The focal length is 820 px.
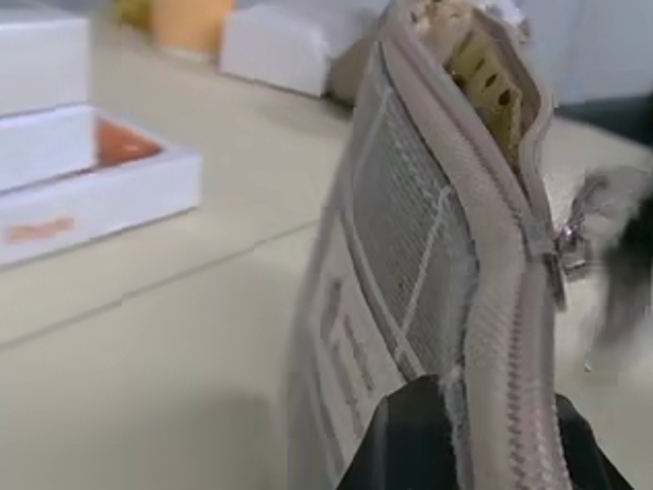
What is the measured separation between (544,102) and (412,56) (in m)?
0.023

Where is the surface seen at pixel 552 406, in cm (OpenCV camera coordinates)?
(2.0, 1.4, 6.8)

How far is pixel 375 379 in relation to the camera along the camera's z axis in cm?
12.1

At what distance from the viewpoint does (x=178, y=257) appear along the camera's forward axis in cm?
34.4

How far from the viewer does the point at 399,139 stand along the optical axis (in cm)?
12.6

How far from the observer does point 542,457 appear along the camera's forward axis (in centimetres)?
6.2

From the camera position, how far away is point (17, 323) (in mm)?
283

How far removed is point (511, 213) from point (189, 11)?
0.553m

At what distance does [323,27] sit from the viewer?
596 mm

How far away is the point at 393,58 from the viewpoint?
137 mm

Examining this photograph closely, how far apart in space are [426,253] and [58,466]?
15.3 cm

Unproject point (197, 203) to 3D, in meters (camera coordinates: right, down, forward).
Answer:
(-0.060, -0.018, 0.391)

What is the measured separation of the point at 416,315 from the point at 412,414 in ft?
0.120

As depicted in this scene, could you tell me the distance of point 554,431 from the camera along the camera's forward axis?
0.215 feet

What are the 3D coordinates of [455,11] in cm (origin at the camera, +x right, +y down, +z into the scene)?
(2.3, -4.0, 14.5)

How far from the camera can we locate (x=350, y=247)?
14.3 centimetres
